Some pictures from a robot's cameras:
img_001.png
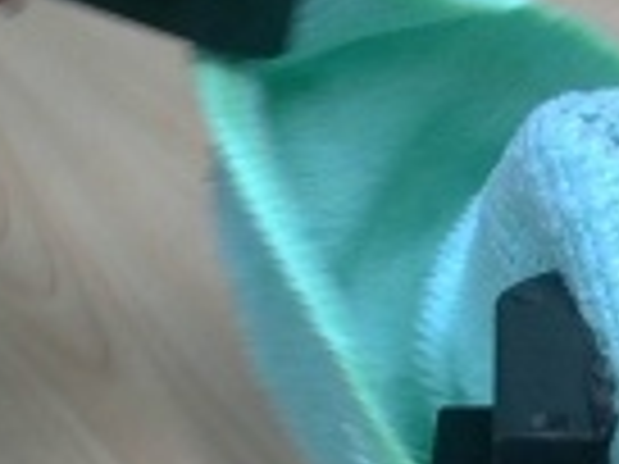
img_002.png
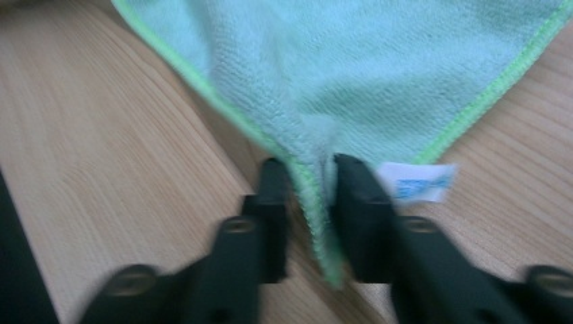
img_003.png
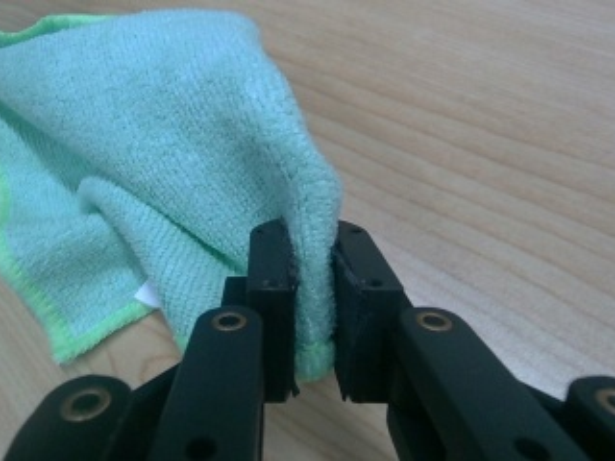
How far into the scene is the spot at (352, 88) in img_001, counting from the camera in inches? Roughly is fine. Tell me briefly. The spot at (352, 88) in img_001 sits about 7 in away.
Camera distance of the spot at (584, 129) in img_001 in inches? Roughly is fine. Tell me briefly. Its depth is about 4 in.
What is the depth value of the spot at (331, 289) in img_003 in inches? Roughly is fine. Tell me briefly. 3 in from the camera.
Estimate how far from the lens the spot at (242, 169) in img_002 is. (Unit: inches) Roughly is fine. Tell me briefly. The spot at (242, 169) in img_002 sits about 5 in away.
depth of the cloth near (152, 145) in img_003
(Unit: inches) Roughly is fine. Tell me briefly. It's 5 in away.
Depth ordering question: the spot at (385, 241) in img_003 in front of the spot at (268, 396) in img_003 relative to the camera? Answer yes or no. No.
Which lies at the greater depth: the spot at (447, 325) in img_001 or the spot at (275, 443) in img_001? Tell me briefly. The spot at (275, 443) in img_001 is farther.
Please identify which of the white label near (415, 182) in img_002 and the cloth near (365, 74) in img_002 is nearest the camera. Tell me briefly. The white label, I think.
